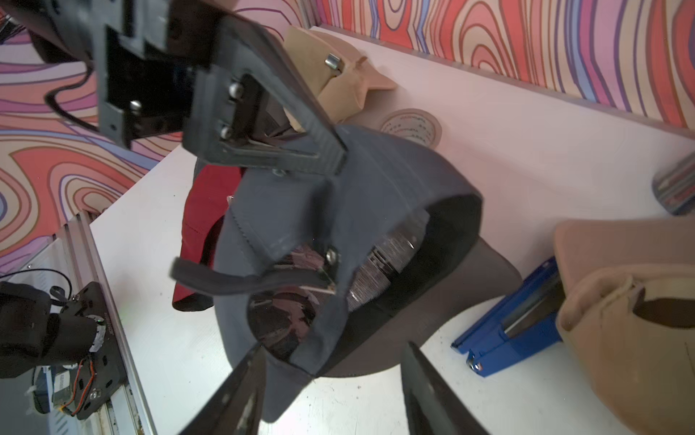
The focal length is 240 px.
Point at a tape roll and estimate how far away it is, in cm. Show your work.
Pixel: (411, 124)
Opposite edges: (387, 115), (441, 134)
Size in pixels = sqrt((441 - 387)^2 + (134 - 115)^2) = 57 px
Physical size ≈ 8.9 cm
Depth = focal length * physical size / size in pixels = 240 * 8.9 / 57 = 37.5 cm
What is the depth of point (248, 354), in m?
0.082
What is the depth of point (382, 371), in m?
0.271
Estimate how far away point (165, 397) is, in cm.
32.4
